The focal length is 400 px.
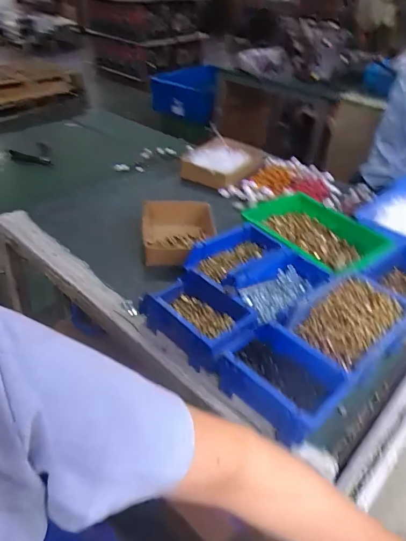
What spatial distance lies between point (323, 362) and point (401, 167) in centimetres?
100.4

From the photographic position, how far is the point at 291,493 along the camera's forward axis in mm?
343

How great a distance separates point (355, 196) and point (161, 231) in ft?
1.685

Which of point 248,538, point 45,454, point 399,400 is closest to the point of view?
point 45,454

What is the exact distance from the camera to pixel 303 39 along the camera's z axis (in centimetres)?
191.9

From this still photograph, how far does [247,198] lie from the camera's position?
38.70 inches

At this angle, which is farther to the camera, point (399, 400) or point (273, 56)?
point (273, 56)

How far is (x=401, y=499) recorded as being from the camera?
470mm

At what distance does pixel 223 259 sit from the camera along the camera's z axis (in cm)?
72.5

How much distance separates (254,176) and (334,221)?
290 mm

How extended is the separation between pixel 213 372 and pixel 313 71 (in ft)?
6.675

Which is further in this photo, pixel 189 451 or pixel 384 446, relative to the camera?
pixel 384 446

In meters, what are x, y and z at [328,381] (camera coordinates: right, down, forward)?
(0.157, 0.138, 0.500)

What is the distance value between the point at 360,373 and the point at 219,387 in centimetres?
18.6

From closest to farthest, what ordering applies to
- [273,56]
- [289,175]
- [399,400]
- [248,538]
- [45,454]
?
[45,454] → [399,400] → [248,538] → [289,175] → [273,56]

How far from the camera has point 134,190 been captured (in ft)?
3.720

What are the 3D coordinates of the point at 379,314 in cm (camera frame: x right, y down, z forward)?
(25.8, 6.4, 58.6)

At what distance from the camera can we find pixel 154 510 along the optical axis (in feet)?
2.559

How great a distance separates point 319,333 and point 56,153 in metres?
1.245

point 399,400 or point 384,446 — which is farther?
point 399,400

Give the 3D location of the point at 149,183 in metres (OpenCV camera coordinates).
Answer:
(-0.144, -0.233, 1.074)

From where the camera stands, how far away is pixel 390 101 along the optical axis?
1.199 meters

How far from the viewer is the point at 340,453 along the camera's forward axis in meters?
0.510
